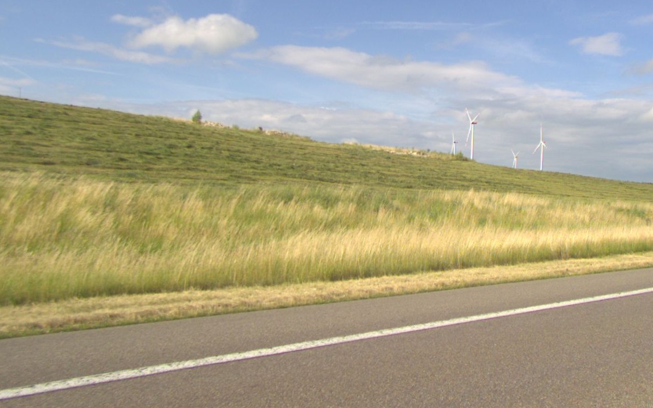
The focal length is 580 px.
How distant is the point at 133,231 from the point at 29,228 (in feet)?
9.50

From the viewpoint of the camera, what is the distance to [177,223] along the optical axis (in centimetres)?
2180

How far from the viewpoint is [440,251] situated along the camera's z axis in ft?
54.6

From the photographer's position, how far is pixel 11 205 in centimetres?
1959

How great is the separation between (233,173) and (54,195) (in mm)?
17727

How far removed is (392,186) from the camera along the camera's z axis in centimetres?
4835

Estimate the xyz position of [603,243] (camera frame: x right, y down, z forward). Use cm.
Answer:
(1064, 145, 2105)

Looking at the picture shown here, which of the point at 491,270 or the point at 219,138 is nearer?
the point at 491,270

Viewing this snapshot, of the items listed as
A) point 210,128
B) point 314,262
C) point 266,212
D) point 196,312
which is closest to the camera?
point 196,312

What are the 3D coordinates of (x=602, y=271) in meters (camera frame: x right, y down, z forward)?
(7.56, 1.79, 14.98)

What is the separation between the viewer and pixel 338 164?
56.2 meters

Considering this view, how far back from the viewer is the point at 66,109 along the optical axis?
212ft

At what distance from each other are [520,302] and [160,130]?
53.7 meters

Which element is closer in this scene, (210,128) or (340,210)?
(340,210)

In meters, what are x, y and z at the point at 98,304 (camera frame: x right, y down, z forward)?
(-3.71, 1.60, 10.07)

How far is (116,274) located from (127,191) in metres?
14.1

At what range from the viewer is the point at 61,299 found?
10.7 m

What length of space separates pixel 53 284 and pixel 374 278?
22.1 ft

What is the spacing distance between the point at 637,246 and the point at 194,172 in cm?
2674

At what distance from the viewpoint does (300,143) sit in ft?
249

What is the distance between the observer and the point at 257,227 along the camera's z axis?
75.5 ft

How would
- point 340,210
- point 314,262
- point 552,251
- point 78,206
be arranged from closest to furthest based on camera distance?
1. point 314,262
2. point 552,251
3. point 78,206
4. point 340,210
